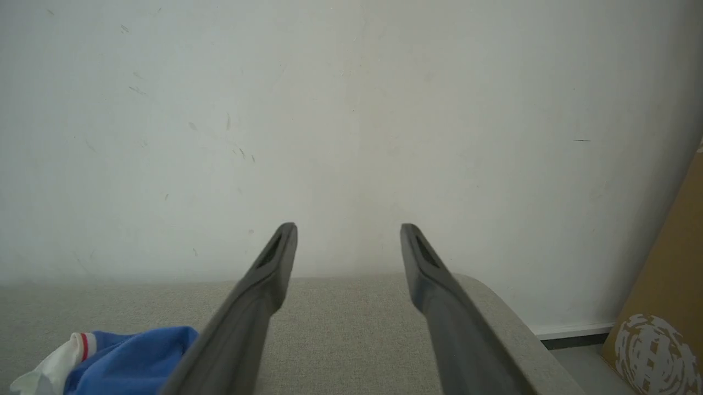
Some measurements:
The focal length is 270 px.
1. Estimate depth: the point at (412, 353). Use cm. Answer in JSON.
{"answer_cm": 31.7}
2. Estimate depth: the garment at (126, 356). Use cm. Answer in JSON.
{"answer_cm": 20.3}
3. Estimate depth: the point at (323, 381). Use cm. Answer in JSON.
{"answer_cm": 28.2}
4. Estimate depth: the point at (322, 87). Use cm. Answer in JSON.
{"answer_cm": 46.2}
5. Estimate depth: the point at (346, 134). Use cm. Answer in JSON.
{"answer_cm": 48.9}
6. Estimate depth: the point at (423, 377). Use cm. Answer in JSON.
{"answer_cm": 28.8}
